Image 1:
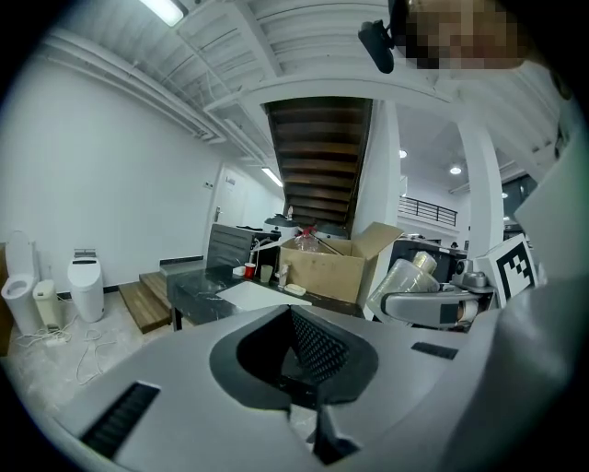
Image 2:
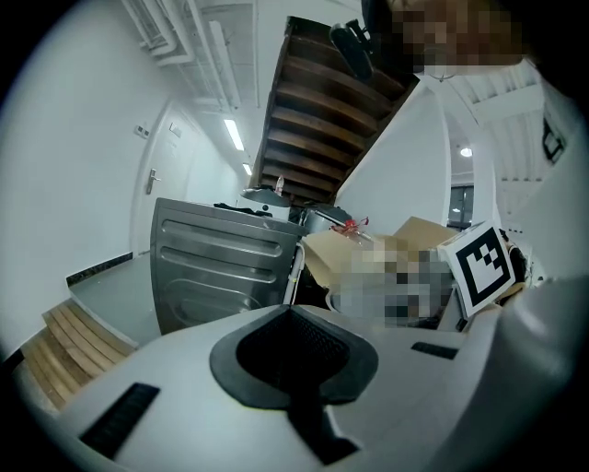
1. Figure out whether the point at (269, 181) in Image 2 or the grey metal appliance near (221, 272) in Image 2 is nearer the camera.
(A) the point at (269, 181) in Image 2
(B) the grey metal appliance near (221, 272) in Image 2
B
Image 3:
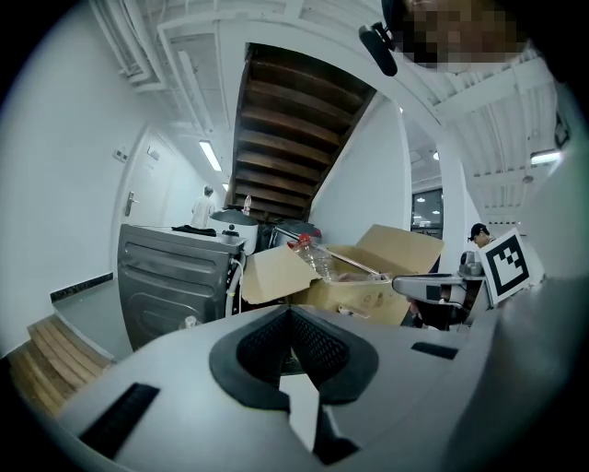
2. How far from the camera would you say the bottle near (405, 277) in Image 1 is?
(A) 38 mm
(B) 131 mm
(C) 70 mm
B
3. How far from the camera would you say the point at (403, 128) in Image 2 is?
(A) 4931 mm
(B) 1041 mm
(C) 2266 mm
B
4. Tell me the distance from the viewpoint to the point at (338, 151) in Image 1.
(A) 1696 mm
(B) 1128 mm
A
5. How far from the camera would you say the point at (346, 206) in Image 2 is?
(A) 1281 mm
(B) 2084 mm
B
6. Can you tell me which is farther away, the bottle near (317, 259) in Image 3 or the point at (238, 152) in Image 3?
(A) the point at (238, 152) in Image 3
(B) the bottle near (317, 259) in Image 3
A
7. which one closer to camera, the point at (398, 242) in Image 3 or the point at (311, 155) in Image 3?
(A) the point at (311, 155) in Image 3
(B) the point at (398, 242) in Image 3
B
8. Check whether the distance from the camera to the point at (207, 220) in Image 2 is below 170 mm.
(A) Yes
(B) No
B
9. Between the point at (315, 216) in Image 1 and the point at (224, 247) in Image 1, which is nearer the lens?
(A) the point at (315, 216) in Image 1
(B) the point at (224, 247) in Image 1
B
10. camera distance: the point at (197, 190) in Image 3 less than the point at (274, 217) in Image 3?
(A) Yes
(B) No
B
